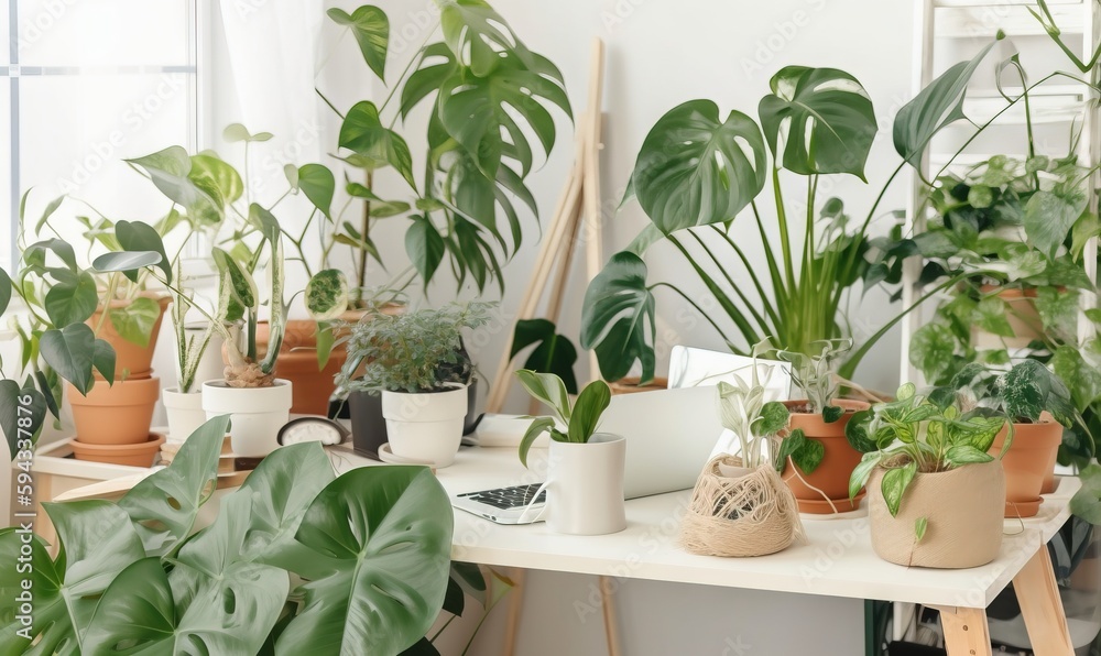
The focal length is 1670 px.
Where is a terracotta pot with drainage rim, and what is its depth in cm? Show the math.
Location: (832, 463)
Edges: (824, 514), (835, 400)
Size in the image = sqrt((835 - 824)^2 + (514 - 400)^2) = 115 px
True size: about 15.9 cm
Distance = focal length * true size / size in the image = 1670 * 15.9 / 115 = 230.9 cm
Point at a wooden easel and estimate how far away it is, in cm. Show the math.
Location: (565, 229)
Edges: (499, 411), (601, 41)
Size in the image = sqrt((601 - 499)^2 + (411 - 41)^2) = 384 px
True size: about 69.2 cm
Distance = focal length * true size / size in the image = 1670 * 69.2 / 384 = 300.9 cm
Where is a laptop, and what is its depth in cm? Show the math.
Location: (650, 452)
Edges: (458, 507), (718, 413)
Size in the image = sqrt((718 - 458)^2 + (507 - 413)^2) = 276 px
True size: about 39.7 cm
Distance = focal length * true size / size in the image = 1670 * 39.7 / 276 = 240.2 cm
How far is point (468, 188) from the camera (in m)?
2.617
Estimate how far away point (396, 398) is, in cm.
245.1
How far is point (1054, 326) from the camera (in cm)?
256.3
